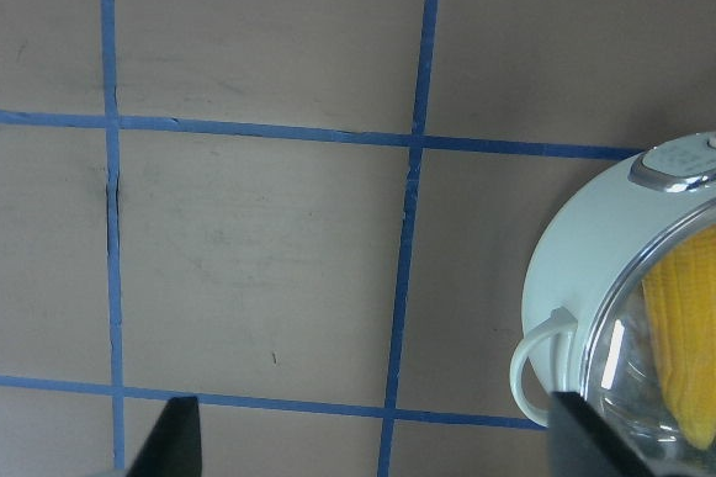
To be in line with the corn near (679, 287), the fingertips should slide 21.6 cm to the right.
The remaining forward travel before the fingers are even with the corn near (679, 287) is 20.5 cm.
